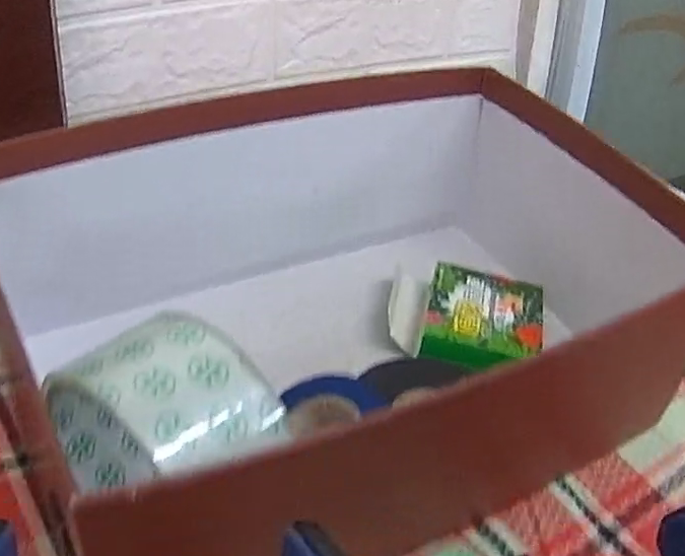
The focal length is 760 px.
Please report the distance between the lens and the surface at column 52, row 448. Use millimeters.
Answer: 163 millimeters
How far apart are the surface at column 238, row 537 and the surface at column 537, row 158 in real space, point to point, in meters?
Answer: 0.252 meters
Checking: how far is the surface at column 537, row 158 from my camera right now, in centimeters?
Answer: 36.7 centimeters
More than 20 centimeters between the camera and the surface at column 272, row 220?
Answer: yes
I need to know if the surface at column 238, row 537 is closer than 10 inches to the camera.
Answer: yes
